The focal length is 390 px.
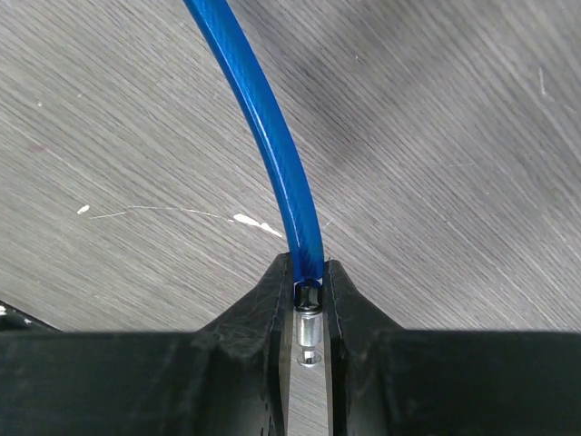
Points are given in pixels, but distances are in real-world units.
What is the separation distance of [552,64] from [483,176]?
0.055 meters

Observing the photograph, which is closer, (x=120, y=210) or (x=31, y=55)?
(x=31, y=55)

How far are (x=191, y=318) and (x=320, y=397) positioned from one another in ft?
0.381

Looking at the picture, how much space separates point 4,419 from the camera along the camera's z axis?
0.102ft

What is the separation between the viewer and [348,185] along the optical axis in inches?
7.59

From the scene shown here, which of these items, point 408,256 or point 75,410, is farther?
point 408,256

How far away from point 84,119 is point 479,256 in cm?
21.0

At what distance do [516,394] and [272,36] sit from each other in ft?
0.518

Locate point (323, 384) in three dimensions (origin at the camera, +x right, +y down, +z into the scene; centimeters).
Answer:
(2.4, 11.9, 27.8)

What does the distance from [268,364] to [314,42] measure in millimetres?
133

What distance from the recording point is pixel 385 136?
17.8cm

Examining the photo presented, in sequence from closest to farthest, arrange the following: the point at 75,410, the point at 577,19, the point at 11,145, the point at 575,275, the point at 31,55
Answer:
1. the point at 75,410
2. the point at 577,19
3. the point at 31,55
4. the point at 11,145
5. the point at 575,275

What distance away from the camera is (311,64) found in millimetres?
164

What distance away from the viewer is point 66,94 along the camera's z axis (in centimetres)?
17.8

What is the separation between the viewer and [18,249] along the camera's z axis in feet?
0.743

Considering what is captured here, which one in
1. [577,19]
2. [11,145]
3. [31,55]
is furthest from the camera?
[11,145]

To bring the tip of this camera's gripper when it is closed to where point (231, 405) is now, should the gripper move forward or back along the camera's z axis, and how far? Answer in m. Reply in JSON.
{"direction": "back", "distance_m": 0.095}

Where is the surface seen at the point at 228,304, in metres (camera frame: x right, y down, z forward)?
(-0.037, 0.053, 0.241)

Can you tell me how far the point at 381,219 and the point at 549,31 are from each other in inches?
4.25

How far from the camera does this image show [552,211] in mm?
193

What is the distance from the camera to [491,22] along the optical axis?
0.150m

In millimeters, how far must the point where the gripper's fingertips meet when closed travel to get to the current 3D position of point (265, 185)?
60

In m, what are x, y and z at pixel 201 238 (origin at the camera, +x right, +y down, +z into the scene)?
(-0.047, 0.011, 0.215)

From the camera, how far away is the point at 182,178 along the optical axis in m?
0.196

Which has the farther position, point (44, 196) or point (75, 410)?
point (44, 196)

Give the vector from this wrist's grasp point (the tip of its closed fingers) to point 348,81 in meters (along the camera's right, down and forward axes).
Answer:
(0.017, -0.076, 0.017)

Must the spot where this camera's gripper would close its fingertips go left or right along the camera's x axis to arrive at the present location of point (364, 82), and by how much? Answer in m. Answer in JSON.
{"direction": "right", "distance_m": 0.024}
